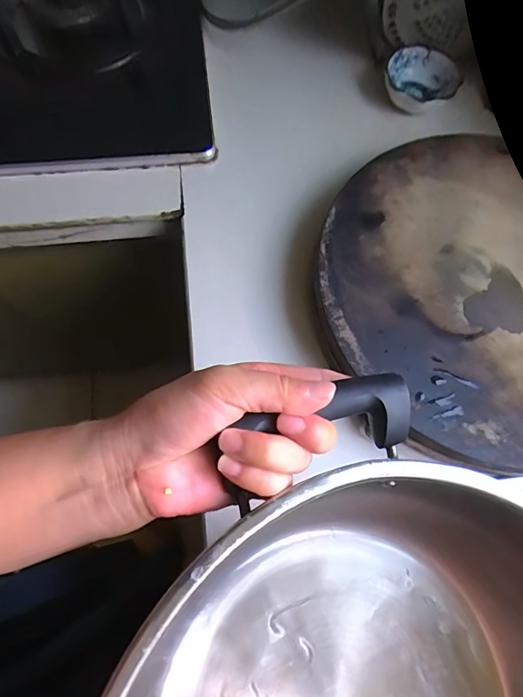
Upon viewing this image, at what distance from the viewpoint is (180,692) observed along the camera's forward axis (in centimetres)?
27.0

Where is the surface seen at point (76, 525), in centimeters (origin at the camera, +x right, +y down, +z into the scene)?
(-8.9, 8.6, 20.3)

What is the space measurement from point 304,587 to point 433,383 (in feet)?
0.727

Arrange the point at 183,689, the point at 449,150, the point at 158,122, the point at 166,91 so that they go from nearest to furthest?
the point at 183,689 → the point at 449,150 → the point at 166,91 → the point at 158,122

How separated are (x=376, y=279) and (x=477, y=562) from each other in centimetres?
26.6

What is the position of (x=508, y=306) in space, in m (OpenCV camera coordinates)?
(0.258, -0.043, 0.439)

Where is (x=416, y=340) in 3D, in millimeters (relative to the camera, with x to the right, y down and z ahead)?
(154, -8, 419)

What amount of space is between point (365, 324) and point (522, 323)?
6.46 inches

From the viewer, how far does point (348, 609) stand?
0.311 meters

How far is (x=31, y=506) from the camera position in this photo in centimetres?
19.9

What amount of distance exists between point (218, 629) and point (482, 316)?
14.66 inches

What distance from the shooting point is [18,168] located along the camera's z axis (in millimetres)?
503

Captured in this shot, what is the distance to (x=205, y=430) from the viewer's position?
192mm

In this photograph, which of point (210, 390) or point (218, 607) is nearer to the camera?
point (210, 390)

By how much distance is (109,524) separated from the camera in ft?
0.672

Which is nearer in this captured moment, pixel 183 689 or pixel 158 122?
pixel 183 689

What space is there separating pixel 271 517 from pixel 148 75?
0.652 m

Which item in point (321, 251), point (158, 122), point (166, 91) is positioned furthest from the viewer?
point (158, 122)

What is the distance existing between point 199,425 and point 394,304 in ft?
0.986

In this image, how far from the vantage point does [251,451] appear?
0.620 feet

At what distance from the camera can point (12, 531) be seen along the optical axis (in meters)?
0.198

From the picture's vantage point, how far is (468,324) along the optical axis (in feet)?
1.416

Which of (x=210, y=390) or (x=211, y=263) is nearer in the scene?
(x=210, y=390)
